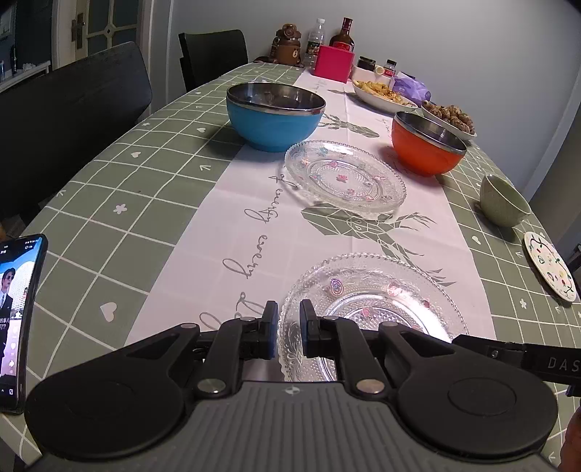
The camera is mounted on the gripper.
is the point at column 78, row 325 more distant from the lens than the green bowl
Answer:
no
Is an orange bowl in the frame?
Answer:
yes
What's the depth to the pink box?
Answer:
about 75 cm
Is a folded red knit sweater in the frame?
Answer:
no
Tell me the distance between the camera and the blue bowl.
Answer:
about 28 cm
